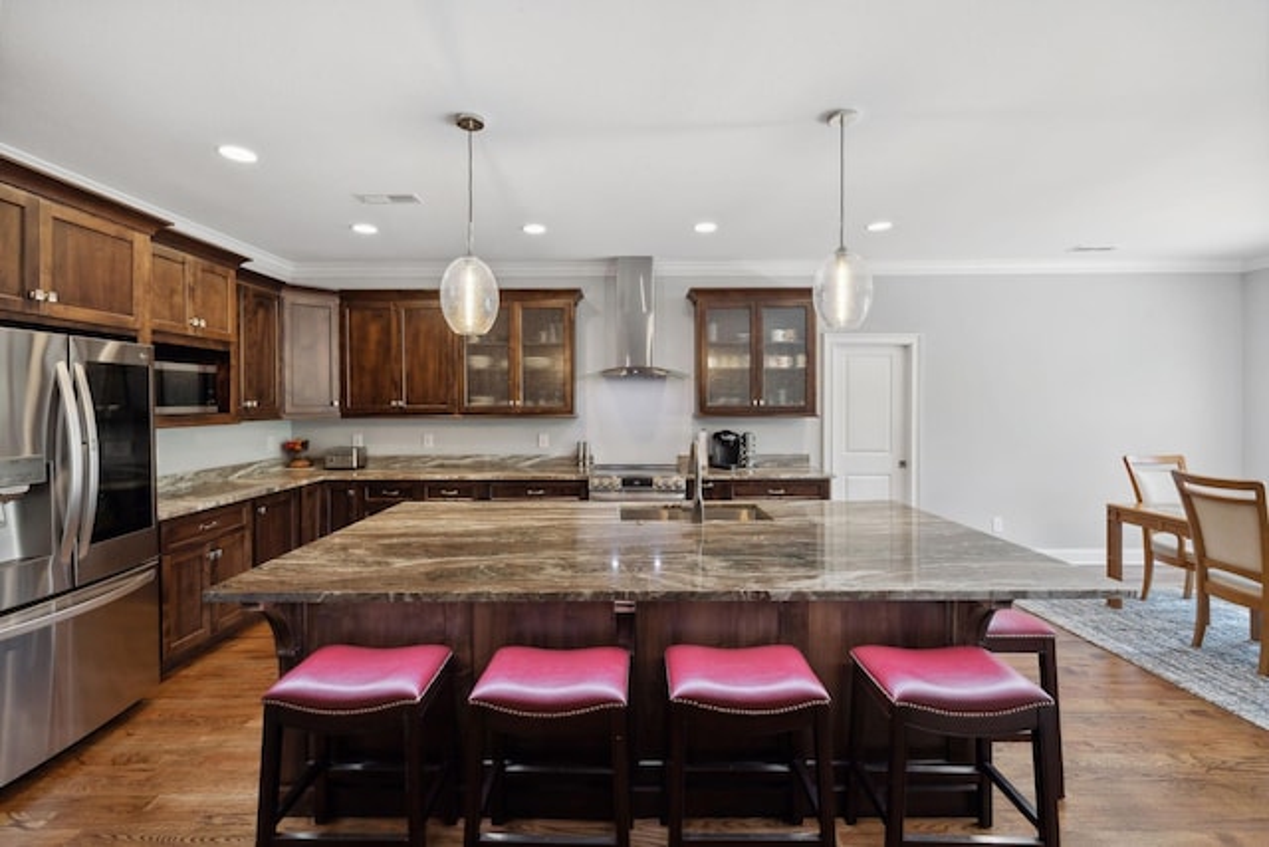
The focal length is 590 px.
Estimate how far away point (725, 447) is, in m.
4.703
